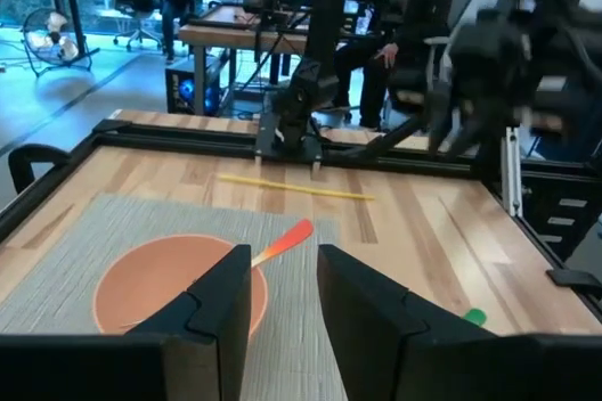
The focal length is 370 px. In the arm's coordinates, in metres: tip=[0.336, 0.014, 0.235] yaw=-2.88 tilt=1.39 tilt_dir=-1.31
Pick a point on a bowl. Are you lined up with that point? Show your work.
Bowl: pixel (153, 273)
Where the gripper would land if lowered vertically: below the image
Gap right in the image ≈ -0.110 m
Gap up in the image ≈ 0.197 m
Image right, in the arm's axes = (cos(yaw), sin(yaw)) = (cos(-2.88), sin(-2.88)) = (-0.966, -0.259)
Image up, in the arm's axes = (-sin(yaw), cos(yaw)) = (0.259, -0.966)
Move = gap right × image right + gap up × image up = -0.110 × (-0.966, -0.259) + 0.197 × (0.259, -0.966) = (0.157, -0.162) m
New position = tip + move = (0.336, 0.014) + (0.157, -0.162) = (0.493, -0.148) m
Distance to move = √(0.157² + (-0.162)²) = 0.226 m
Lined up (within 0.02 m)? 0.226 ≥ 0.02, so no
